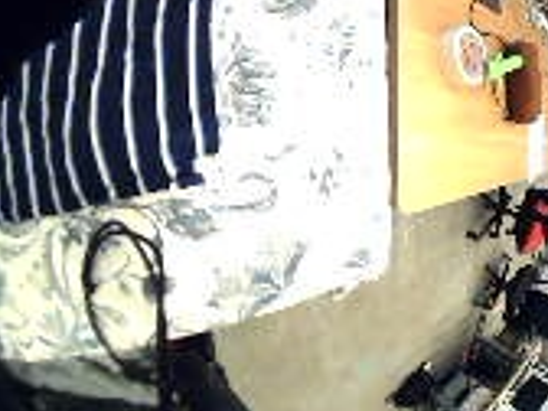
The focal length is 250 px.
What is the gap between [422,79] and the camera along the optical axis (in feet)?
0.992

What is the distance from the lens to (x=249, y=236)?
246mm

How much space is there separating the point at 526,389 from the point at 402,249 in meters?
2.269

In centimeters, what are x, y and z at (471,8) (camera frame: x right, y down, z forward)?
(33.4, -38.5, 28.8)

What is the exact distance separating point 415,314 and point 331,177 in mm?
1627

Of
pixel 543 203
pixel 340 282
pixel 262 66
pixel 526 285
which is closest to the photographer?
pixel 262 66

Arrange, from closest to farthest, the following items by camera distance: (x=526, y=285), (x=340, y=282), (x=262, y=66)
(x=262, y=66), (x=340, y=282), (x=526, y=285)

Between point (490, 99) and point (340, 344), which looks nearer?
point (490, 99)

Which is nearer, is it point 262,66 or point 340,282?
point 262,66

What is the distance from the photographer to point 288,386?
1.216m

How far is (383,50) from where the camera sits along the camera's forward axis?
233 millimetres

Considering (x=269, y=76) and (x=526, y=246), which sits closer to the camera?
(x=269, y=76)

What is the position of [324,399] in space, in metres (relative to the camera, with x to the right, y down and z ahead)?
(0.221, 1.219, 1.333)

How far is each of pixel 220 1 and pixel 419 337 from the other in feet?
6.705

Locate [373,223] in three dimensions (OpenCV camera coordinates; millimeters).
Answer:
(117, 22, 285)

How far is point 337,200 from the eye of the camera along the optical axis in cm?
26.4

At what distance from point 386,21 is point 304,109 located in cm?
22.7

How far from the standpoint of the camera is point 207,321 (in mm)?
251

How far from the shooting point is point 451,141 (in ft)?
1.136

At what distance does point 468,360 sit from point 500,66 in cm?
305.8

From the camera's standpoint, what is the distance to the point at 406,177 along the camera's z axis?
335 mm

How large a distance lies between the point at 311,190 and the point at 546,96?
863 millimetres

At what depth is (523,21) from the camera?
1.097 feet
